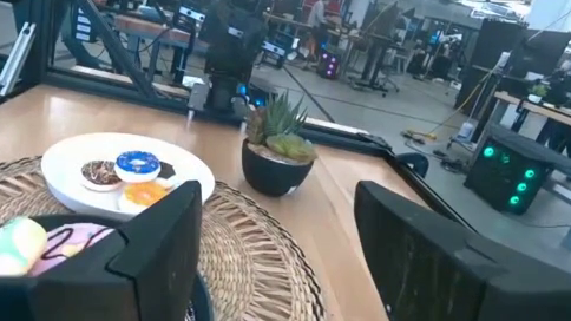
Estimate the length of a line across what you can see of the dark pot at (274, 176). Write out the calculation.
Physical size ≈ 8.4 cm
Edges: (242, 163), (301, 182)
Size in pixels = √((301 - 242)² + (182 - 163)²) = 62 px
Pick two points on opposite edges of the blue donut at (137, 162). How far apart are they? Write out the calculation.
Physical size ≈ 4.7 cm
Edges: (116, 162), (159, 162)
Size in pixels = 159 - 116 = 43 px
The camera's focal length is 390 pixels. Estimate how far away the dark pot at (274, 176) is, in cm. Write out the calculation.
Distance = focal length · physical size / size in pixels = 390 · 8.4 / 62 = 52.8 cm
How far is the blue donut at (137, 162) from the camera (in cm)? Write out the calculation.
Distance = focal length · physical size / size in pixels = 390 · 4.7 / 43 = 42.6 cm
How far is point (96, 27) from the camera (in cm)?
70.9
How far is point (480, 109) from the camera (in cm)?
411.8
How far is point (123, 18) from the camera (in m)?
2.038
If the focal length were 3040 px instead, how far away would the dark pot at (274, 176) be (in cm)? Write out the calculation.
Distance = focal length · physical size / size in pixels = 3040 · 8.4 / 62 = 411.9 cm
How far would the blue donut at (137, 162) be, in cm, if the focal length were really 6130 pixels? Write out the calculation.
Distance = focal length · physical size / size in pixels = 6130 · 4.7 / 43 = 670.0 cm
